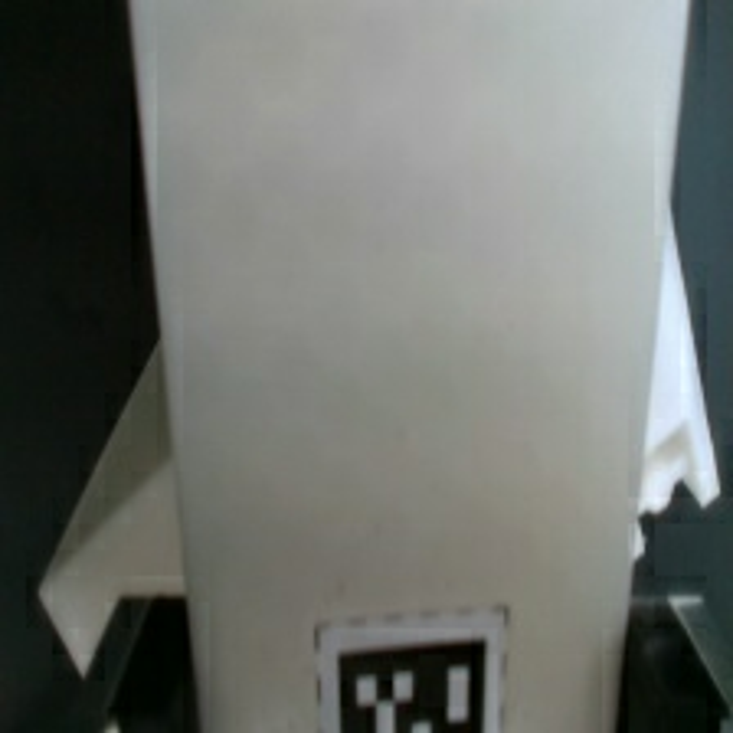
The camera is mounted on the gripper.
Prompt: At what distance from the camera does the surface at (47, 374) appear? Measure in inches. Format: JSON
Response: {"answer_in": 8.8}

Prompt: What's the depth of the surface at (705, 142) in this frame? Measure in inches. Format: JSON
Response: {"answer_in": 9.0}

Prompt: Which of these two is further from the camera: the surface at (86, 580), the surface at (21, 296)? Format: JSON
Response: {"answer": "surface at (21, 296)"}

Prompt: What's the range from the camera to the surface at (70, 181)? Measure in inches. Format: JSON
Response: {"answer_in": 8.2}

